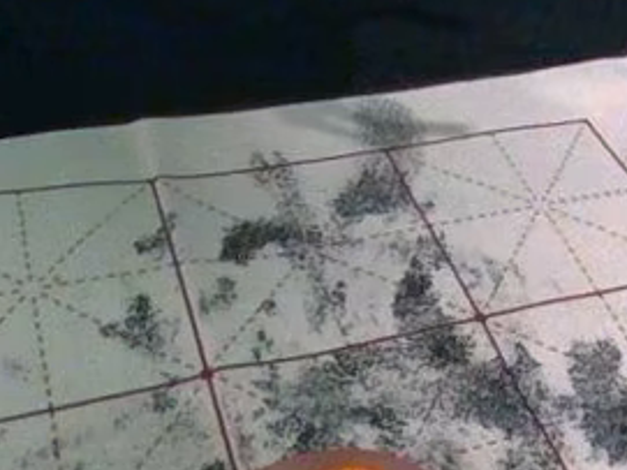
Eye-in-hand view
[request] How far is the point at (621, 468) from me, looking through this camera (m)?
[reply] 0.275 m
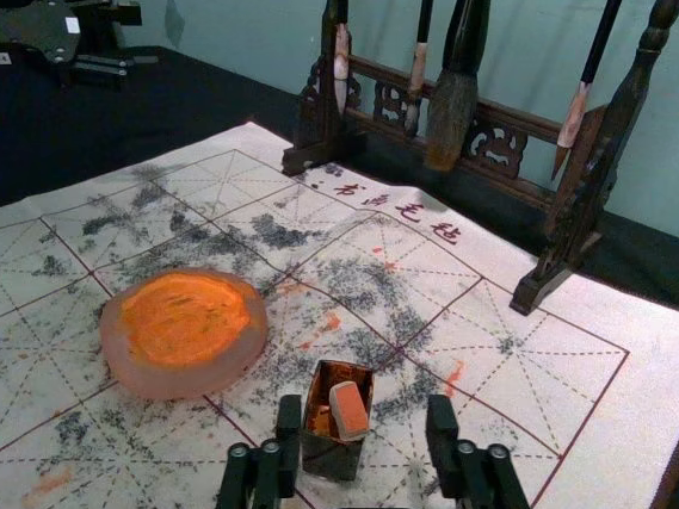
[request] How far is the point at (199, 123) from me, looking through this camera (m)?
[reply] 0.547 m
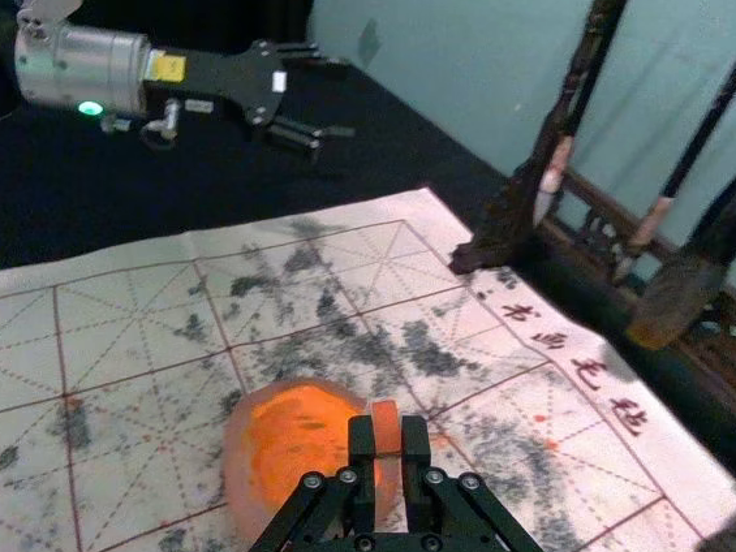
[request] How far is the point at (407, 350) from me, looking through this camera (m)?
[reply] 0.360 m
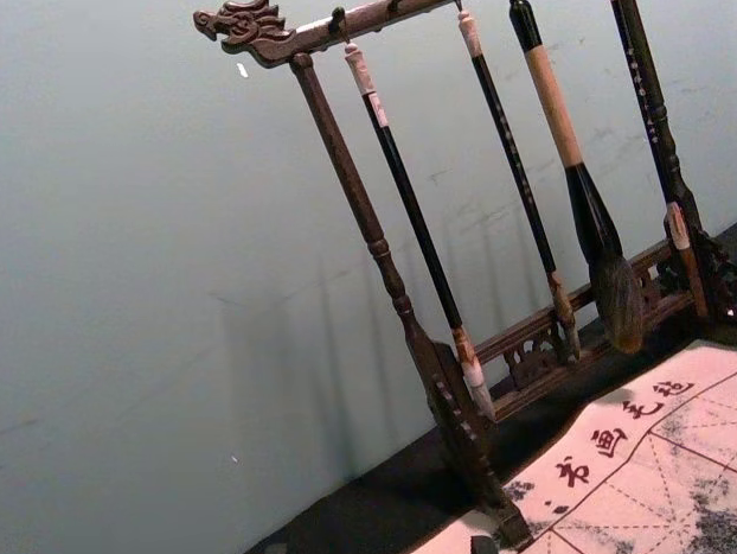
[request] How far is the point at (363, 16) from me, looking through this camera (m)?
[reply] 0.231 m
